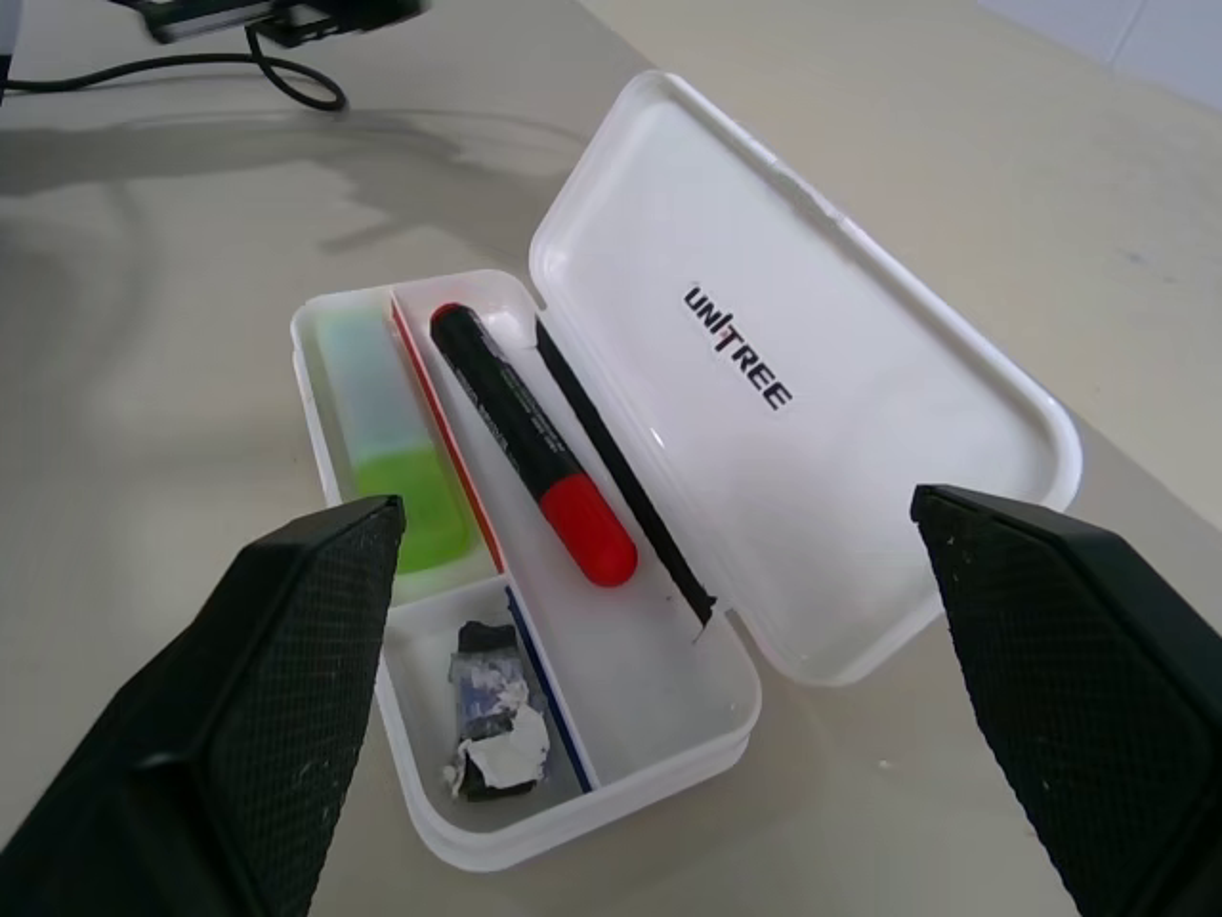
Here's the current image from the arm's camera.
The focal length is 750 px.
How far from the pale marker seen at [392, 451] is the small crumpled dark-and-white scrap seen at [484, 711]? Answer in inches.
Somewhere around 3.9 inches.
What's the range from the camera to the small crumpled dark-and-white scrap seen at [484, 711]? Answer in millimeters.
That's 178 millimeters.
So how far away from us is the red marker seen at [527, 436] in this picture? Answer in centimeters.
Maybe 24.2 centimeters.
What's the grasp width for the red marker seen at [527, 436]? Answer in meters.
My estimate is 0.018 meters.
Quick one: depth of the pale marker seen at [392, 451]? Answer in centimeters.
24.2 centimeters.
